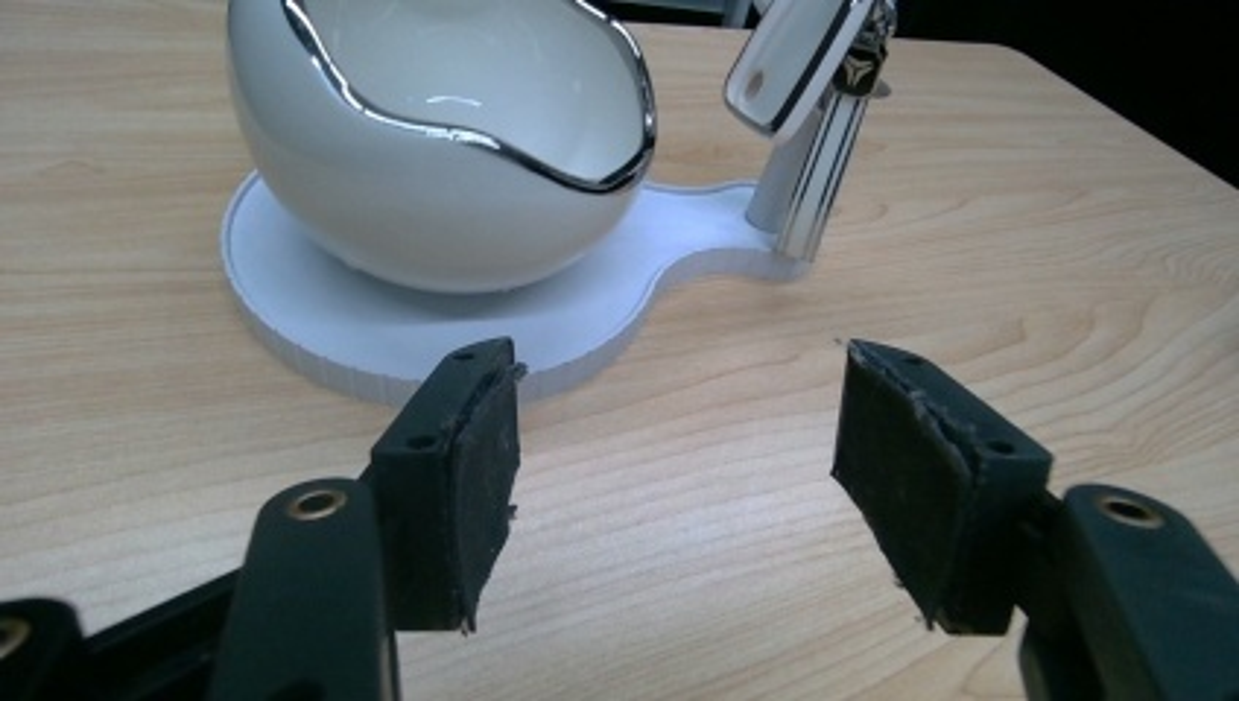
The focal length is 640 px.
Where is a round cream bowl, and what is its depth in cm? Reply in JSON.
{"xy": [466, 191], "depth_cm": 17.0}
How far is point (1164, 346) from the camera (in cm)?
32.1
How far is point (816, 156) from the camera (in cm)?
25.0
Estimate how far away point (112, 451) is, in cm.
18.3
